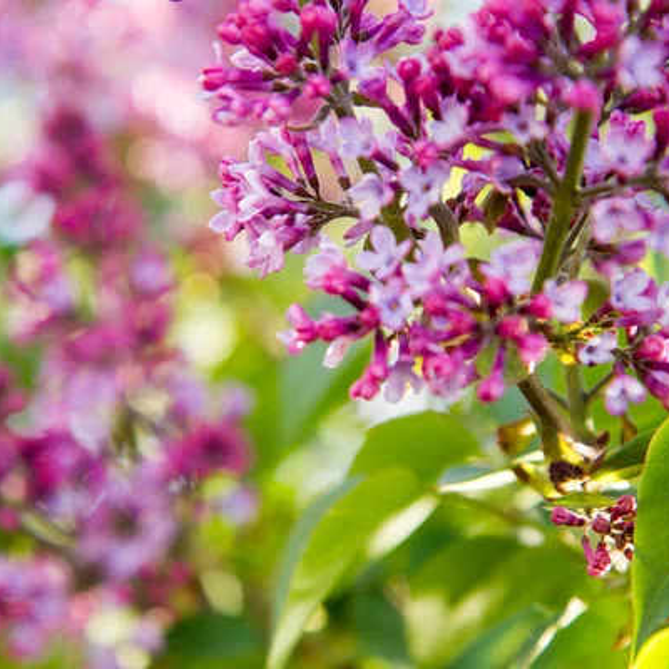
* **required jaw opening for the lilac flower cluster at pixel (x=604, y=532):** 0.017 m
* **the flower stem at pixel (x=552, y=263) physical width:** 0.003 m
* **farthest of the green leaf at pixel (x=417, y=445) and the flower stem at pixel (x=552, y=263):** The green leaf
* **estimated depth of the lilac flower cluster at pixel (x=604, y=532):** 0.324 m
